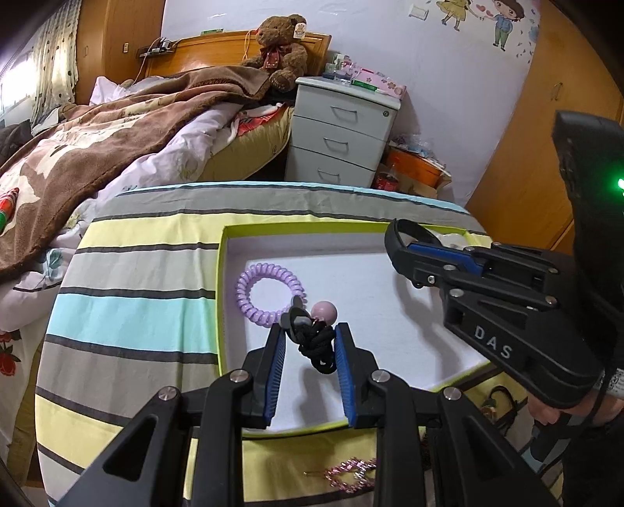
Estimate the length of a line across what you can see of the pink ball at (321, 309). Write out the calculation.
Real size ≈ 1.5 cm
Opposite edges: (313, 306), (337, 317)
Size in the image = √((337 − 313)² + (317 − 306)²) = 26 px
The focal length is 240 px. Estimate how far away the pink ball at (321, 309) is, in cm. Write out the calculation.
Distance from the camera = focal length × real size / size in the image = 240 × 1.5 / 26 = 13.8 cm
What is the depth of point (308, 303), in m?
0.18
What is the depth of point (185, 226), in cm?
21.4
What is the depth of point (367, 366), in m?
0.08
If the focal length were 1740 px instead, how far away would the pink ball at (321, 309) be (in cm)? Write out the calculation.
Distance from the camera = focal length × real size / size in the image = 1740 × 1.5 / 26 = 100.4 cm
